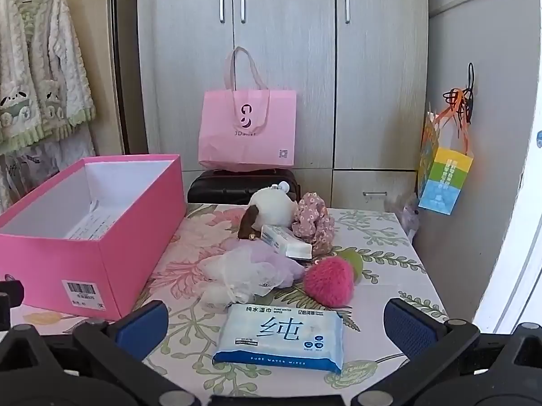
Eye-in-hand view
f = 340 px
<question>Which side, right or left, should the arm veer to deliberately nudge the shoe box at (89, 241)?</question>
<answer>left</answer>
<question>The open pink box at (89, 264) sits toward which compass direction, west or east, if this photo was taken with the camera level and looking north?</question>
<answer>west</answer>
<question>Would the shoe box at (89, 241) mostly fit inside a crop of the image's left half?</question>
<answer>yes</answer>
